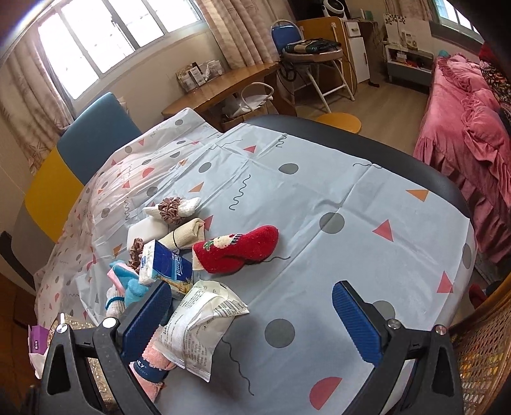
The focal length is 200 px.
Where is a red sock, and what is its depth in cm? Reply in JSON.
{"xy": [236, 246], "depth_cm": 21.3}
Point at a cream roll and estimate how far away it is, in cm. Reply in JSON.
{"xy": [185, 236], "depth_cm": 26.1}
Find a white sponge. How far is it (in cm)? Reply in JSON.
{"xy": [144, 230], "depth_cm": 32.6}
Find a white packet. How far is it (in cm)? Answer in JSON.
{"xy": [204, 322], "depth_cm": 17.0}
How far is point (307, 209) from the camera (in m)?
0.245
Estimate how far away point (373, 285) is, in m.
0.162
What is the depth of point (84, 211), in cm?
59.7
